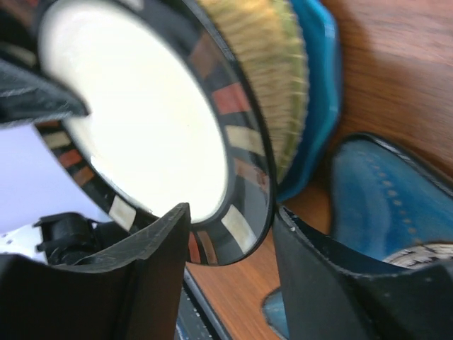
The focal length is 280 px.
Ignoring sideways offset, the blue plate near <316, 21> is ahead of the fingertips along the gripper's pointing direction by 89 millimeters.
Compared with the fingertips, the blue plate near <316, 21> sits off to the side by 50 millimeters to the right.
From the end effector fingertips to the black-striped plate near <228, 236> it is 38 millimeters.
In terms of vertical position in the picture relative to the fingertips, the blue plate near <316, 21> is further up.
